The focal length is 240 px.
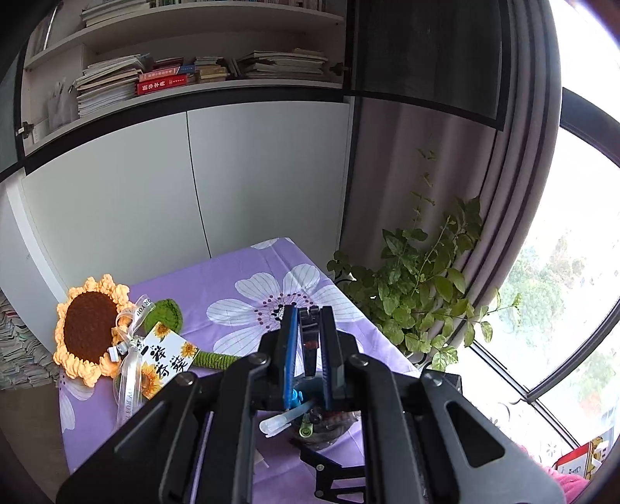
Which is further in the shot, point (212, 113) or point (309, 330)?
point (212, 113)

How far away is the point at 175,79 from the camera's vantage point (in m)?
0.390

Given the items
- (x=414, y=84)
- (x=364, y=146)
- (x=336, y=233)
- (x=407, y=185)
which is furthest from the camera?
(x=336, y=233)

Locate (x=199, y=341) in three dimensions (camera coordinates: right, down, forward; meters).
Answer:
(-0.174, 0.138, 0.324)

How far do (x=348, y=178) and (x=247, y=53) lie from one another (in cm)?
63.7

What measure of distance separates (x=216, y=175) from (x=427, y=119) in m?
0.625

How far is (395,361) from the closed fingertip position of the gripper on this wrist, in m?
0.257

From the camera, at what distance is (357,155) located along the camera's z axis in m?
0.832

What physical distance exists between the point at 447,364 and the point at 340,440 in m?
0.394

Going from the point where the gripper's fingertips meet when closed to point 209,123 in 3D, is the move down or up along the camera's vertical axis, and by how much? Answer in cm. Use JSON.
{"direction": "up", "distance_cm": 36.0}

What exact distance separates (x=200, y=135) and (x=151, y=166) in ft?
0.479

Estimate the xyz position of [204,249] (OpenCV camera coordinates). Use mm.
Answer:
(-331, -11, 684)

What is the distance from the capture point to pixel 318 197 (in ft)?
2.752

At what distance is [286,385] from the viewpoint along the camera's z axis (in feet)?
0.234

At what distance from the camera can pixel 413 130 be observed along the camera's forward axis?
0.607 m

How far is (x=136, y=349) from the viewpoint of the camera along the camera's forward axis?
240mm

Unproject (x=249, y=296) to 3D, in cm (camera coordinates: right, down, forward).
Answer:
(-11.0, 7.6, 40.9)

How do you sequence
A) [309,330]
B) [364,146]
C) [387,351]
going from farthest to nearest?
[364,146]
[387,351]
[309,330]

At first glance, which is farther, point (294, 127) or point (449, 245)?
point (294, 127)

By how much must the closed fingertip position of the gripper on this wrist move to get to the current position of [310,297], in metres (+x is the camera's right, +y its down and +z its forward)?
(-0.002, 0.043, 0.284)

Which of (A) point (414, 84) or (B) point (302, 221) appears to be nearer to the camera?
(A) point (414, 84)

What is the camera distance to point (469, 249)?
567 millimetres

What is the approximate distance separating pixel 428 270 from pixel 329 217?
1.446 feet

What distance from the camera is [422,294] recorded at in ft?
2.025

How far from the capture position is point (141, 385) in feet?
0.708

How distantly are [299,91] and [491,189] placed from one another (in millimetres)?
614

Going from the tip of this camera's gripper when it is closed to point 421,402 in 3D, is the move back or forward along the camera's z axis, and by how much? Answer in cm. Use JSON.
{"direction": "back", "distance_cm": 7.1}
